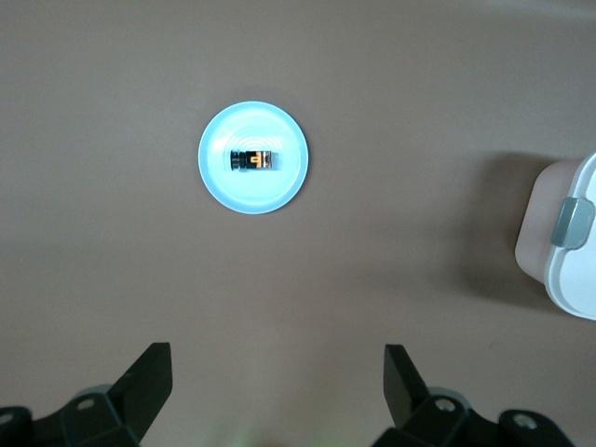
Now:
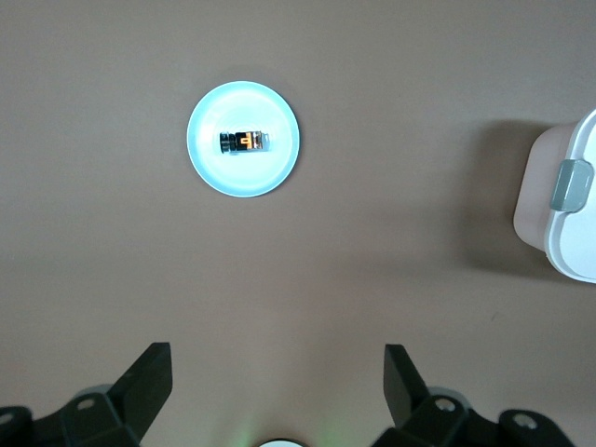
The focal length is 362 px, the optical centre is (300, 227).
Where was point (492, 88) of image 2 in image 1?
[499, 120]
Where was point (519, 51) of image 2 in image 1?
[527, 86]
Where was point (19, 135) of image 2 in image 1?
[37, 142]
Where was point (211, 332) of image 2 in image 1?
[211, 344]
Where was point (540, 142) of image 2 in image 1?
[544, 175]
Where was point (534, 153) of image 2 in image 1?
[538, 186]
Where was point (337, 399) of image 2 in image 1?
[332, 418]
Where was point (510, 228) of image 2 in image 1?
[512, 258]
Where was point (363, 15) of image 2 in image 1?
[376, 44]
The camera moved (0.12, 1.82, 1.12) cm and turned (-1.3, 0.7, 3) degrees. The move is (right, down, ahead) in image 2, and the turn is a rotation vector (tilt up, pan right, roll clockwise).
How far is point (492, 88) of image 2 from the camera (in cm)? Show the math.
Match in image 1: (499, 120)
Lens distortion: small
With the camera's turn undone = (499, 120) rotated by (1.3, -0.7, -3) degrees = (489, 102)
Disparity in y = 102 − 88 = 14 px
Pixels from centre = 102 − 227 = -125 px
Depth = (focal length × move down − pixels from centre × move ahead) ÷ disparity = (362 × 1.82 − (-125) × 1.12) ÷ 14 = (658.84 − (-140)) ÷ 14 = 798.84 ÷ 14 = 57.1 cm
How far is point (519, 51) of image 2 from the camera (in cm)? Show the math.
Match in image 1: (527, 86)
Lens distortion: small
With the camera's turn undone = (527, 86) rotated by (1.3, -0.7, -3) degrees = (515, 66)
Disparity in y = 66 − 51 = 15 px
Pixels from centre = 66 − 227 = -161 px
Depth = (focal length × move down − pixels from centre × move ahead) ÷ disparity = (362 × 1.82 − (-161) × 1.12) ÷ 15 = (658.84 − (-180.32)) ÷ 15 = 839.16 ÷ 15 = 55.9 cm
